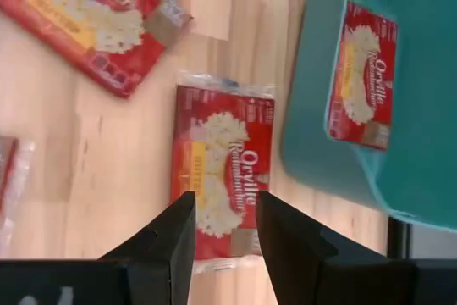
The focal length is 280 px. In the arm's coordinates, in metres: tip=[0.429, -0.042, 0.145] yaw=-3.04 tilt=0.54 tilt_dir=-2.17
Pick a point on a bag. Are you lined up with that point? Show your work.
Bag: at (224, 165)
Spot straight below the gripper: (155, 181)
Error right in the picture ≈ 0.062 m
Error up in the picture ≈ 0.015 m
Picture right, in the arm's axes = (cos(yaw), sin(yaw)) = (cos(-3.04), sin(-3.04)) = (-0.995, -0.101)
Picture up, in the arm's axes = (-sin(yaw), cos(yaw)) = (0.101, -0.995)
Move = error right × picture right + error up × picture up = 0.062 × (-0.995, -0.101) + 0.015 × (0.101, -0.995) = (-0.060, -0.021) m
New position = tip + move = (0.429, -0.042) + (-0.060, -0.021) = (0.369, -0.063) m
Distance to move = √((-0.060)² + (-0.021)²) = 0.064 m
Lined up (within 0.02 m)? 0.064 ≥ 0.02, so no
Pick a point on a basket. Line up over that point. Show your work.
Basket: at (408, 127)
Spot straight below the gripper: (155, 181)
Error right in the picture ≈ 0.298 m
Error up in the picture ≈ 0.060 m
Picture right, in the arm's axes = (cos(yaw), sin(yaw)) = (cos(-3.04), sin(-3.04)) = (-0.995, -0.101)
Picture up, in the arm's axes = (-sin(yaw), cos(yaw)) = (0.101, -0.995)
Move = error right × picture right + error up × picture up = 0.298 × (-0.995, -0.101) + 0.060 × (0.101, -0.995) = (-0.290, -0.090) m
New position = tip + move = (0.429, -0.042) + (-0.290, -0.090) = (0.139, -0.132) m
Distance to move = √((-0.290)² + (-0.090)²) = 0.304 m
Lined up to begin with (within 0.02 m)? 0.304 ≥ 0.02, so no
